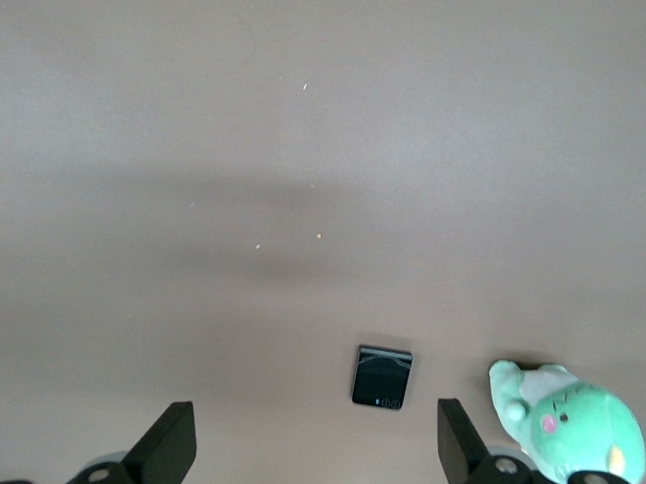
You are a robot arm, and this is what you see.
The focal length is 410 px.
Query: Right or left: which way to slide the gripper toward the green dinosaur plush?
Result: right
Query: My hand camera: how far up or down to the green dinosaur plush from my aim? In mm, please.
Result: down by 132 mm
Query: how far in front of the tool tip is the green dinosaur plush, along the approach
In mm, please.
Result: about 220 mm
